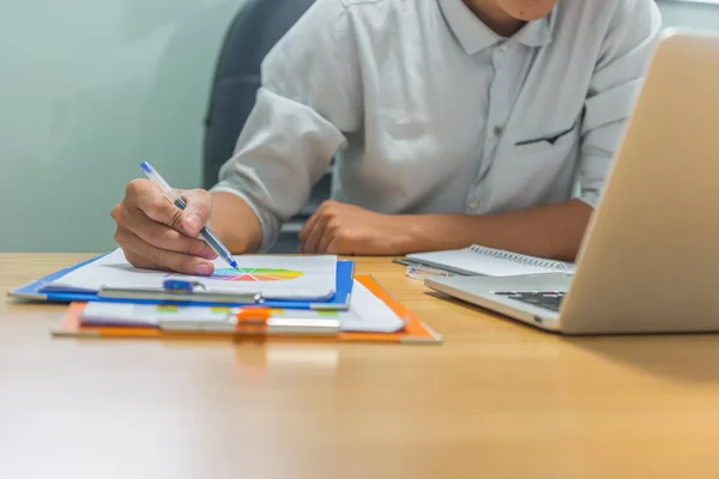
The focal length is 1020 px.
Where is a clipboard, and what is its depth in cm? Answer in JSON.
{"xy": [259, 328], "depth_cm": 62.6}
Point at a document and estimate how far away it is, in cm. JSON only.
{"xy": [222, 278], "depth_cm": 75.4}
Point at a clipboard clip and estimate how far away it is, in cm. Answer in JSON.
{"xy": [181, 292], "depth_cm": 66.9}
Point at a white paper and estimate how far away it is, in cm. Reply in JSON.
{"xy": [151, 315], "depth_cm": 63.5}
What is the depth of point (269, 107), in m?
1.17
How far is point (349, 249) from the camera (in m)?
1.07
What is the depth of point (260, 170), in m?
1.16
